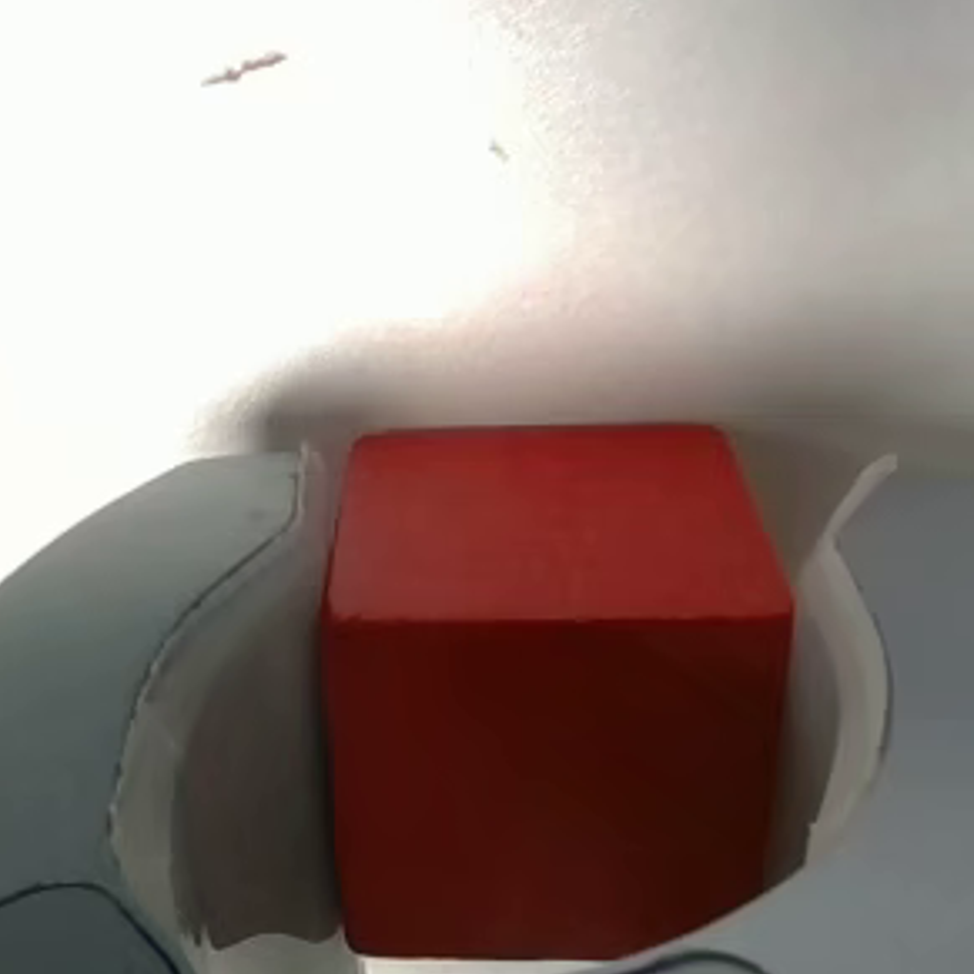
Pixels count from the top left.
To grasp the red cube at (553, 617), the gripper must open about 39 millimeters.
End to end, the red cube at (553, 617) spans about 54 millimeters.
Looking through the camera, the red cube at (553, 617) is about 108 millimeters away.
